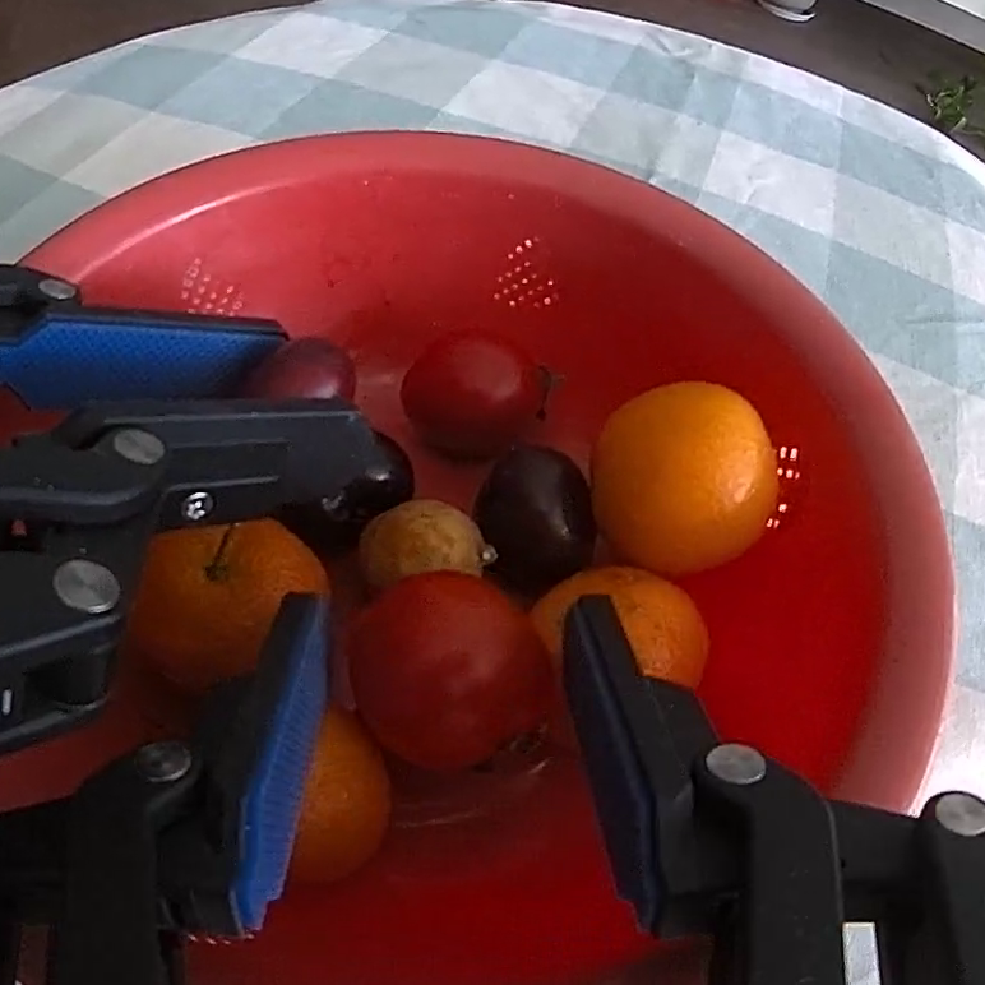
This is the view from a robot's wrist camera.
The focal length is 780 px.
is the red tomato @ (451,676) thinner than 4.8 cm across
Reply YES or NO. YES
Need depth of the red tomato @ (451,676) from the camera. Looks like 11.6 cm.
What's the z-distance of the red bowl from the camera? The depth is 9.0 cm.
